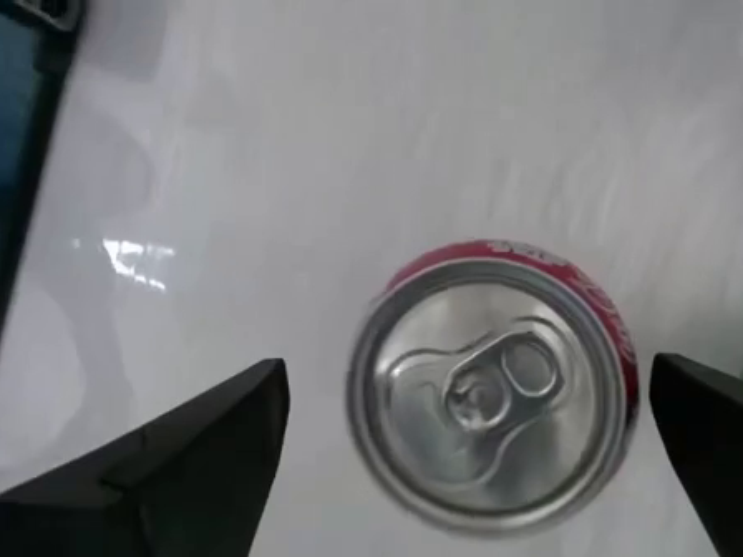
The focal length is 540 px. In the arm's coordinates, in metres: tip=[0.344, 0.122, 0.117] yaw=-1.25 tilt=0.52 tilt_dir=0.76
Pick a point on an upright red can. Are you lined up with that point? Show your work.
Upright red can: at (491, 387)
Where the gripper would land: (471, 392)
Offset right in the picture ≈ 0.005 m
Offset up in the picture ≈ 0.002 m
Picture right, in the arm's axes = (cos(yaw), sin(yaw)) = (cos(-1.25), sin(-1.25)) = (0.315, -0.949)
Picture up, in the arm's axes = (-sin(yaw), cos(yaw)) = (0.949, 0.315)
Move = offset right × picture right + offset up × picture up = 0.005 × (0.315, -0.949) + 0.002 × (0.949, 0.315) = (0.003, -0.004) m
New position = tip + move = (0.344, 0.122) + (0.003, -0.004) = (0.347, 0.118) m
Distance to move = √(0.003² + (-0.004)²) = 0.005 m
Lined up (within 0.02 m)? 0.005 < 0.02, so yes
